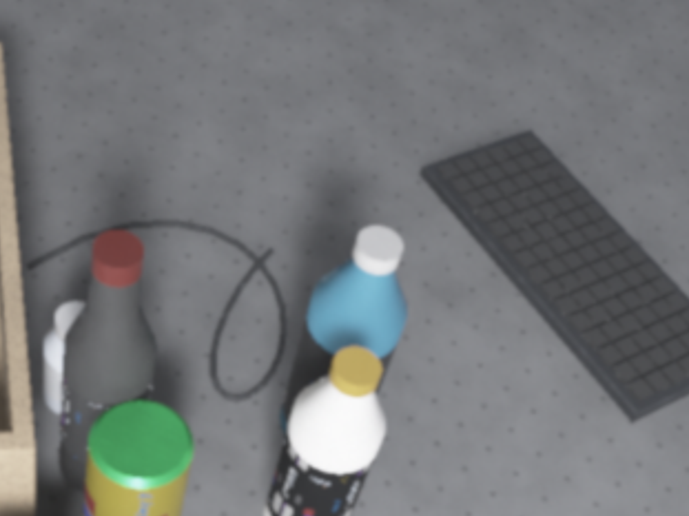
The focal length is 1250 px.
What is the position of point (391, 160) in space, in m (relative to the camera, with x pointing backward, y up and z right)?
(-1.167, 0.089, 0.042)

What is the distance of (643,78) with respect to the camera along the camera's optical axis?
4.338 feet

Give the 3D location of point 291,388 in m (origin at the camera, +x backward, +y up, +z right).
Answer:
(-0.911, -0.096, -0.039)

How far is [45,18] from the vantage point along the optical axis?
1.205 metres

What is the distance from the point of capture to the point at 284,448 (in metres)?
0.824

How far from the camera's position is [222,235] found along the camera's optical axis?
1057 mm

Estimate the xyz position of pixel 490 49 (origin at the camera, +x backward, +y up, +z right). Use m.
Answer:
(-1.305, 0.210, 0.147)

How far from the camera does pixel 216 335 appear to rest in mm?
985

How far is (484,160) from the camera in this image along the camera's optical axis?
3.825 ft

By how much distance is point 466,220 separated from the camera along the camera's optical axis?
1.119 metres

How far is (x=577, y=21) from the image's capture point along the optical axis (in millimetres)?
1367

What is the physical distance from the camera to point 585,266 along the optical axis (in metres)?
1.100
